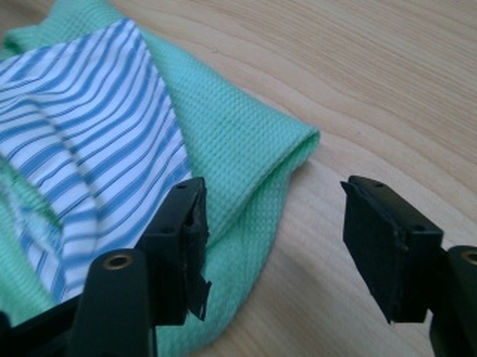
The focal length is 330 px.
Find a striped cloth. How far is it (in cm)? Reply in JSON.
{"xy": [57, 115], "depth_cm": 15.2}
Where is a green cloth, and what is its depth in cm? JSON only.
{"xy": [249, 145], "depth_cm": 13.9}
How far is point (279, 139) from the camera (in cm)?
13.9
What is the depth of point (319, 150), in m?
0.154
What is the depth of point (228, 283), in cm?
12.4
